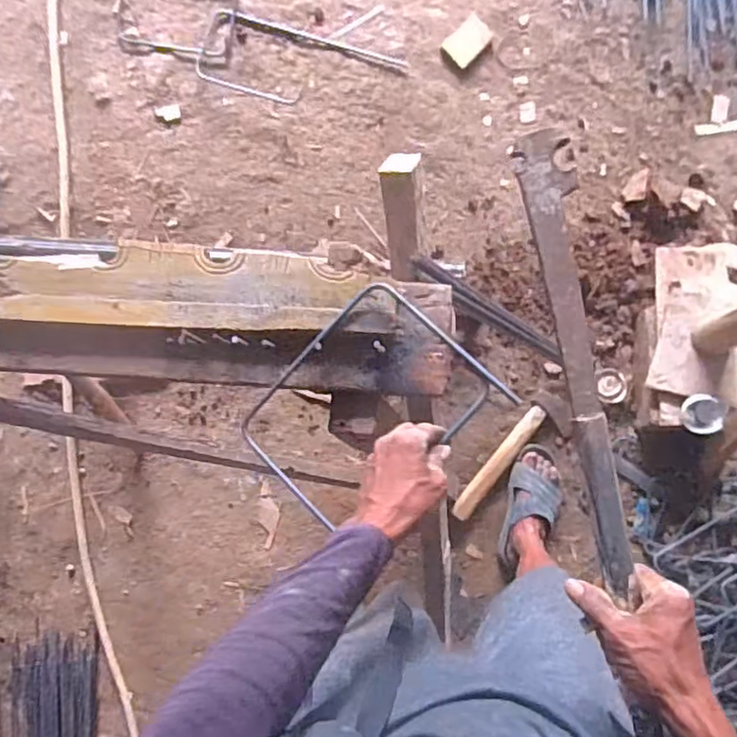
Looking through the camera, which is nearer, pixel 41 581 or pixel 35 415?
pixel 35 415

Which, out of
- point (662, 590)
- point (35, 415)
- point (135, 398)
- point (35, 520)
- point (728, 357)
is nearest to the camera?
point (662, 590)

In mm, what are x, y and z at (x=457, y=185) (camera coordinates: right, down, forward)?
(203, -399, 1505)

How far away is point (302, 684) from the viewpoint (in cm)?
41.3

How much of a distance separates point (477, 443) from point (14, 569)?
1.32m

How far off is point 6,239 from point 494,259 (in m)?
1.00

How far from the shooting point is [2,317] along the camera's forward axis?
2.361 ft

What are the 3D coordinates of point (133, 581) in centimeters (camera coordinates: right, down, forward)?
(-62.3, 57.1, 158.6)

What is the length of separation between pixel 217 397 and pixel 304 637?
1.15 meters

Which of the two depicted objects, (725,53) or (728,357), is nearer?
(728,357)

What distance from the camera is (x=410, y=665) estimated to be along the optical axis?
518 mm

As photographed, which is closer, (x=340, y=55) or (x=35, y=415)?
(x=35, y=415)

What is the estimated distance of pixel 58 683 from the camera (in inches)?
62.64

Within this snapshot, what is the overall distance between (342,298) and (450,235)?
33.76 inches

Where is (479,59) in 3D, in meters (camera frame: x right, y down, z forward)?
(0.249, -0.674, 1.532)

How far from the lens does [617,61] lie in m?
1.54

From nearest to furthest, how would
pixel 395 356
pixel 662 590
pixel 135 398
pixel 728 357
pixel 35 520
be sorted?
pixel 662 590 < pixel 395 356 < pixel 728 357 < pixel 135 398 < pixel 35 520

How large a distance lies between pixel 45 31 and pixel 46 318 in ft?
4.12

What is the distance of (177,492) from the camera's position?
5.084 feet

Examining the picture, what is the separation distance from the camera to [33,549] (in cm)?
166.3

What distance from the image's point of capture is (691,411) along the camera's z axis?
4.210ft

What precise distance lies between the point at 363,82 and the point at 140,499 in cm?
112.5

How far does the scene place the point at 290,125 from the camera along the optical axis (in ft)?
5.07
